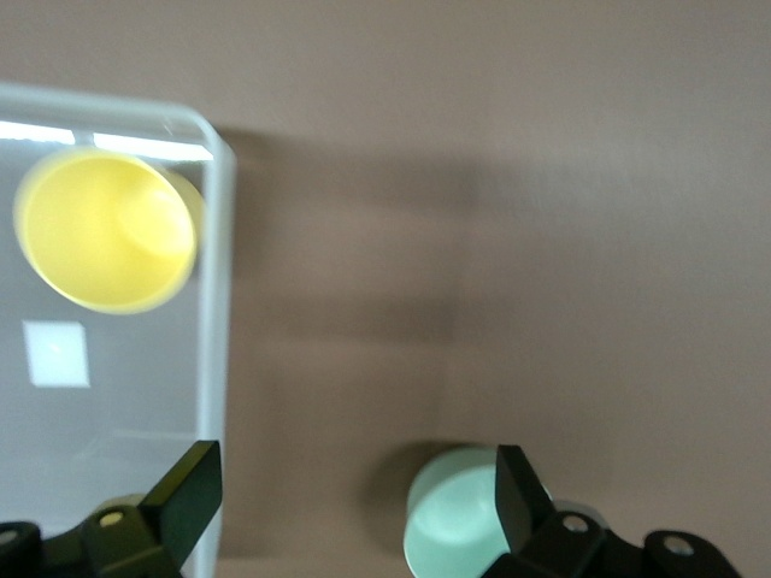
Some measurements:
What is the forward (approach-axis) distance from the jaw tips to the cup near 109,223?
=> Roughly 11.6 cm.
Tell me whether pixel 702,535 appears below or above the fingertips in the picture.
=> Below.
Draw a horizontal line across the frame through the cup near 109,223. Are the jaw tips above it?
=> No.
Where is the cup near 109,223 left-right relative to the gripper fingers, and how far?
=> 15.4 cm left.
